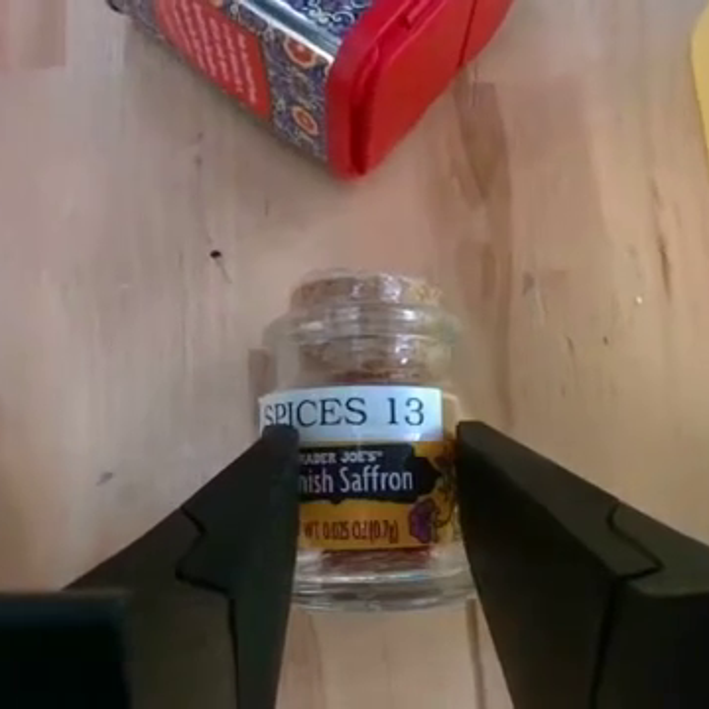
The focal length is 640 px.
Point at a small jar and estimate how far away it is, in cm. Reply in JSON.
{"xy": [361, 341], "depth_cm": 10.5}
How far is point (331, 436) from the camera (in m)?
0.099
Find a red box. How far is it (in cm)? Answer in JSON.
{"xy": [339, 67], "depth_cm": 10.9}
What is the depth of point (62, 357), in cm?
13.9
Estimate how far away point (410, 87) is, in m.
0.121
